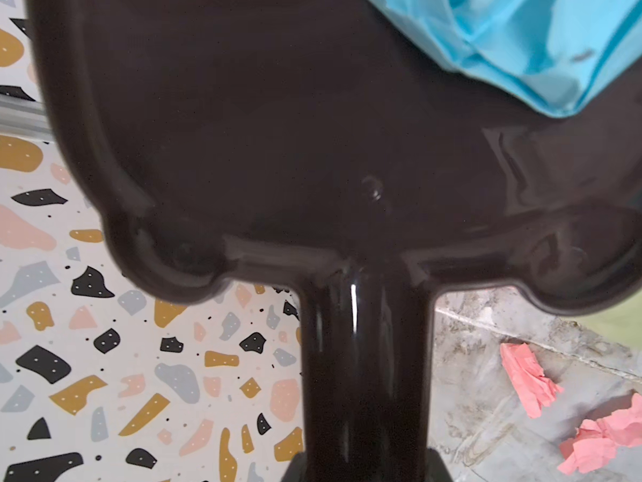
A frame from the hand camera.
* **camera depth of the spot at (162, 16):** 8.3 centimeters
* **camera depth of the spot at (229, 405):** 49.4 centimeters
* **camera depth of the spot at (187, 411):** 46.3 centimeters
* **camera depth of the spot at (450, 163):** 7.1 centimeters
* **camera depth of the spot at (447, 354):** 38.7 centimeters
